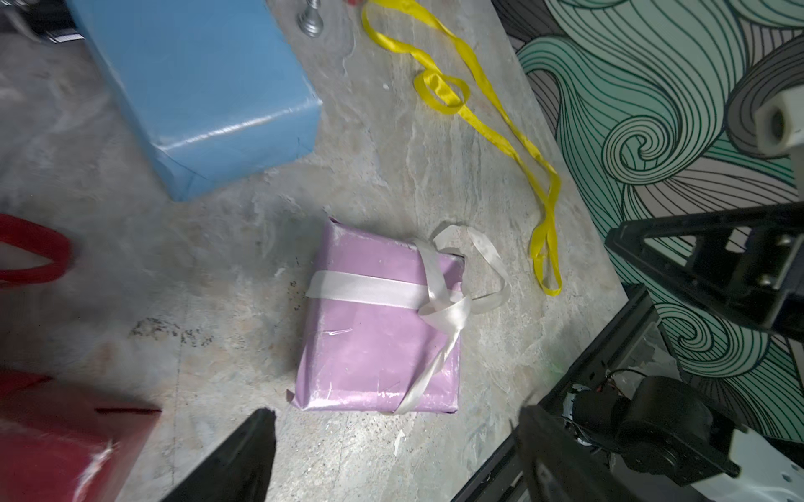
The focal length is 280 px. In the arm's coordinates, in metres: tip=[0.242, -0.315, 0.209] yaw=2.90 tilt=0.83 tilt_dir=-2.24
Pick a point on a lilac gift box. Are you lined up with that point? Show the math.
Lilac gift box: pixel (369, 346)
Going straight down, the gripper lands at: (325, 374)
Offset right in the picture ≈ 0.033 m
Offset up in the picture ≈ 0.018 m
Picture right, in the arm's axes = (cos(yaw), sin(yaw)) = (cos(2.90), sin(2.90)) = (-0.971, 0.239)
Picture up, in the arm's axes = (-sin(yaw), cos(yaw)) = (-0.239, -0.971)
Move = offset right × picture right + offset up × picture up = 0.033 × (-0.971, 0.239) + 0.018 × (-0.239, -0.971) = (-0.036, -0.010) m
Goal = tip + move = (0.242, -0.315) + (-0.036, -0.010) = (0.206, -0.325) m
Length of the move = √((-0.036)² + (-0.010)²) = 0.037 m
Lined up (within 0.02 m)? 0.037 ≥ 0.02, so no
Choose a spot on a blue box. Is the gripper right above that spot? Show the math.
Blue box: pixel (202, 70)
Going straight down, the gripper lands at: (325, 374)
Offset right in the picture ≈ -0.106 m
Offset up in the picture ≈ 0.206 m
Picture right, in the arm's axes = (cos(yaw), sin(yaw)) = (cos(2.90), sin(2.90)) = (-0.971, 0.239)
Picture up, in the arm's axes = (-sin(yaw), cos(yaw)) = (-0.239, -0.971)
Move = offset right × picture right + offset up × picture up = -0.106 × (-0.971, 0.239) + 0.206 × (-0.239, -0.971) = (0.054, -0.225) m
Goal = tip + move = (0.242, -0.315) + (0.054, -0.225) = (0.296, -0.540) m
Length of the move = √(0.054² + (-0.225)²) = 0.231 m
Lined up (within 0.02 m)? 0.231 ≥ 0.02, so no
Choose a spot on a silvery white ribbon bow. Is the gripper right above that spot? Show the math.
Silvery white ribbon bow: pixel (445, 307)
Going straight down, the gripper lands at: (325, 374)
Offset right in the picture ≈ 0.093 m
Offset up in the picture ≈ 0.046 m
Picture right, in the arm's axes = (cos(yaw), sin(yaw)) = (cos(2.90), sin(2.90)) = (-0.971, 0.239)
Picture up, in the arm's axes = (-sin(yaw), cos(yaw)) = (-0.239, -0.971)
Move = offset right × picture right + offset up × picture up = 0.093 × (-0.971, 0.239) + 0.046 × (-0.239, -0.971) = (-0.101, -0.022) m
Goal = tip + move = (0.242, -0.315) + (-0.101, -0.022) = (0.141, -0.337) m
Length of the move = √((-0.101)² + (-0.022)²) = 0.103 m
Lined up (within 0.02 m)? 0.103 ≥ 0.02, so no
